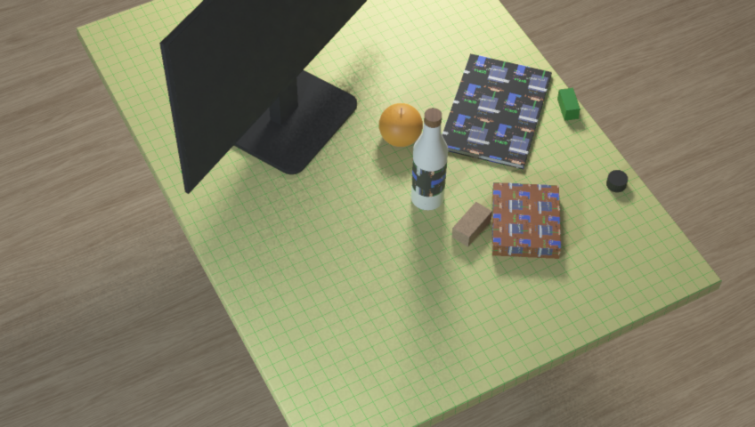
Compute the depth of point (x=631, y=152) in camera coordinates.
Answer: about 3.63 metres
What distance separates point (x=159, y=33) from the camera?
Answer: about 2.72 metres
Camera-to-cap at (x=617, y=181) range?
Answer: about 2.49 metres
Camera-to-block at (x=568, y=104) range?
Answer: about 2.58 metres
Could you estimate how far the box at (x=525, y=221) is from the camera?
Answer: about 2.42 metres
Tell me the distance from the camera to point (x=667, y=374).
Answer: about 3.25 metres
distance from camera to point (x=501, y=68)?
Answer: about 2.66 metres
